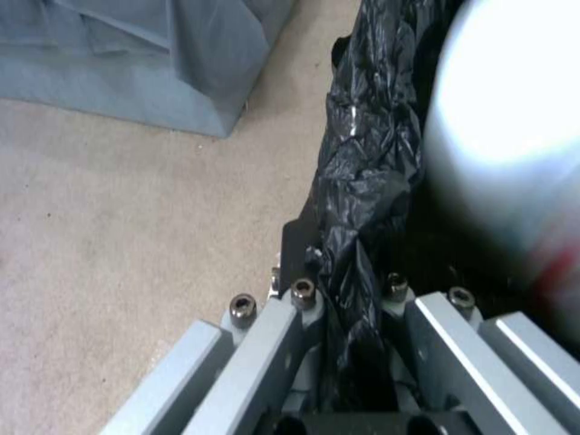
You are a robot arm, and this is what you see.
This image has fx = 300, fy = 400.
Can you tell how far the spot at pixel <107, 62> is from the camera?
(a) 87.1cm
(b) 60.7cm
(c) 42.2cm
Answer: (b) 60.7cm
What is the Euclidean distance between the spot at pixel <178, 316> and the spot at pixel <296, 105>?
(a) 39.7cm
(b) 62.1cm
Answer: (a) 39.7cm
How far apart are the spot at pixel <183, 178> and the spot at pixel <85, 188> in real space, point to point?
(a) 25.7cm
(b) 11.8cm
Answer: (a) 25.7cm
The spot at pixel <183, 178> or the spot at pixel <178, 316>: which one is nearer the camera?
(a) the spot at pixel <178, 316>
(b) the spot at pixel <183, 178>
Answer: (a) the spot at pixel <178, 316>
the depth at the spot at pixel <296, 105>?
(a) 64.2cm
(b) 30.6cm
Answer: (a) 64.2cm
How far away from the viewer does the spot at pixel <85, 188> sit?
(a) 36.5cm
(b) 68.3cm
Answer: (b) 68.3cm
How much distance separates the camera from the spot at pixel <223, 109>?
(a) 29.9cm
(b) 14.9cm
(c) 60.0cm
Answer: (c) 60.0cm
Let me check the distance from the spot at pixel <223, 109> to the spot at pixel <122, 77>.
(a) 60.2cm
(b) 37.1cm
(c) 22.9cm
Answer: (c) 22.9cm
